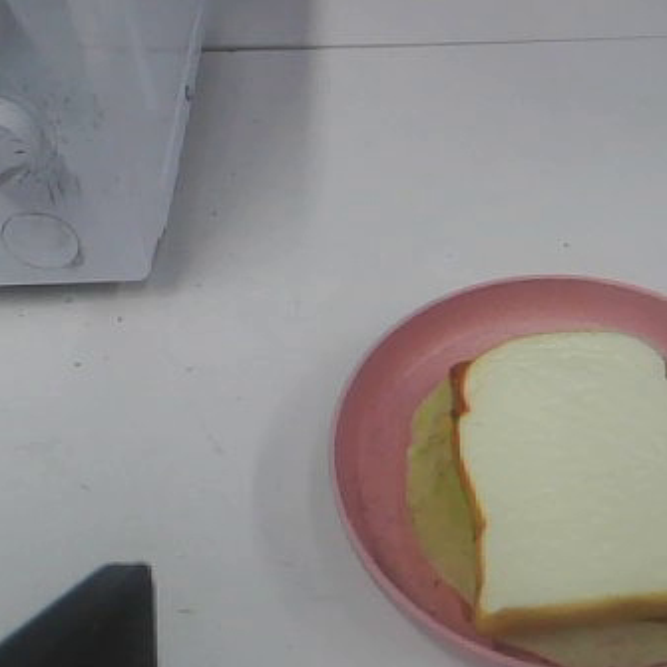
With the camera's rightward direction counted as positive, is the sideways correction the gripper needs to line up with the sandwich seen at x=592, y=478 negative or positive?
a. negative b. positive
=> b. positive
From the wrist camera's view, on which side of the gripper, left or right, could another object sit without sharing the sandwich seen at x=592, y=478's side?
a. left b. right
=> a. left
